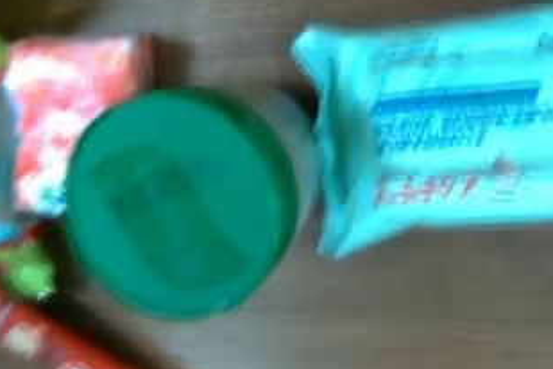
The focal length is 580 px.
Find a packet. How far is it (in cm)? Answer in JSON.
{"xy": [510, 115], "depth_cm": 17.6}
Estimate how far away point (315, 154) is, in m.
0.200
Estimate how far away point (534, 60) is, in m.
0.175
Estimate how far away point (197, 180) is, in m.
0.156
